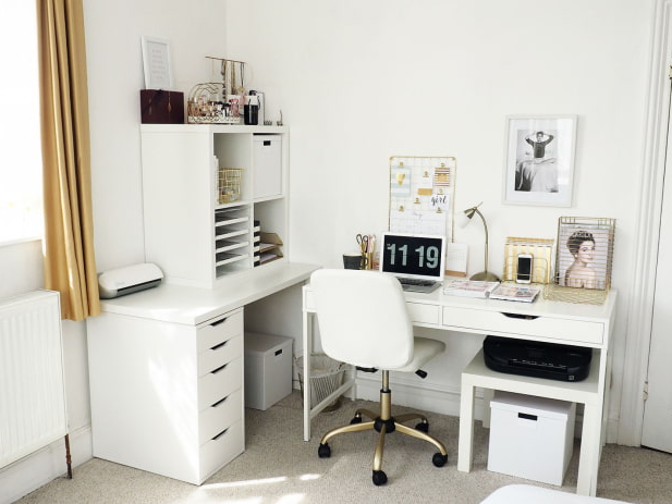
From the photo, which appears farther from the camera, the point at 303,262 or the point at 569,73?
the point at 303,262

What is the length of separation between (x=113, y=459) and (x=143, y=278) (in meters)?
0.81

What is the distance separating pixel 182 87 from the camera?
11.4ft

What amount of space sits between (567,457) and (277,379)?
1.51 meters

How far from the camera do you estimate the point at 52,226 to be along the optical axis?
8.87 ft

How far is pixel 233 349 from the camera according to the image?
9.88 ft

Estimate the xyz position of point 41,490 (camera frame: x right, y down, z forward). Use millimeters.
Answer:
(-1201, 974, 2806)

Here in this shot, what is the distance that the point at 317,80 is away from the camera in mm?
3634

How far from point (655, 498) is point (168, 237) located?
237 centimetres

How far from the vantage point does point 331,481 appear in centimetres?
291

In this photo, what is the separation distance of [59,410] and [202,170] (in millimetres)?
1175

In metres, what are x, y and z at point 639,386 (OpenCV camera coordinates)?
(1.40, 0.62, 3.22)

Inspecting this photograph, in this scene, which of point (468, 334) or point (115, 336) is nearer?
point (115, 336)

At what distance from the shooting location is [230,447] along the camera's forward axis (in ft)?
10.0

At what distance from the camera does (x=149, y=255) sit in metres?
3.31

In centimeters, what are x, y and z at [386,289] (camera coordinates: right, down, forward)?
(20, 15, 275)

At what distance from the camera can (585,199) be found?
126 inches

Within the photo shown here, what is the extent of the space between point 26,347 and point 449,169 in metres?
2.06

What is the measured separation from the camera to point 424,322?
9.77 feet

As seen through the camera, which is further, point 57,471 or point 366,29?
point 366,29

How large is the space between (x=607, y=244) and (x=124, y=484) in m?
2.33
